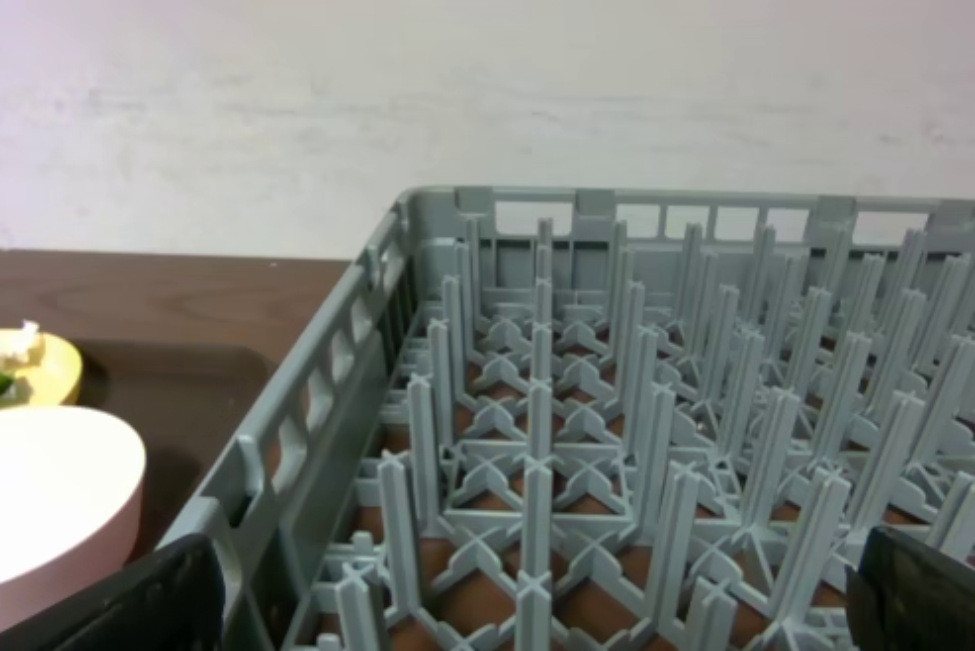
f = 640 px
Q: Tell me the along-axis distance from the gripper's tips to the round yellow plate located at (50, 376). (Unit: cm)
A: roughly 29.6 cm
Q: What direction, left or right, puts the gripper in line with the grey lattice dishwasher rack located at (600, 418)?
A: right
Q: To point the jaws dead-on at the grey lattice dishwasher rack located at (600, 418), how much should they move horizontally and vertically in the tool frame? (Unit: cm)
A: right 4.1 cm, then down 11.9 cm
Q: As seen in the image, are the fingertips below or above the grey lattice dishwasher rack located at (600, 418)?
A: below
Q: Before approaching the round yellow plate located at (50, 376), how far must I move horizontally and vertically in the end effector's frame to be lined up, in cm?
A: left 31.2 cm, then down 11.5 cm
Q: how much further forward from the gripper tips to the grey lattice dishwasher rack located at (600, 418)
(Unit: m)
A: roughly 0.254 m
